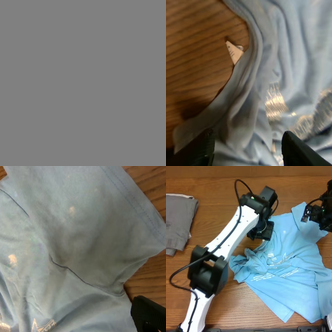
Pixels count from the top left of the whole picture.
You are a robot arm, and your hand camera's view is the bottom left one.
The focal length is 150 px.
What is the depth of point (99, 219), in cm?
16.8
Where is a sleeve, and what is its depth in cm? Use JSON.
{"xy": [100, 235], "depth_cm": 17.3}
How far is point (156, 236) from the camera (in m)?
0.158
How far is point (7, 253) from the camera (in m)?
0.214
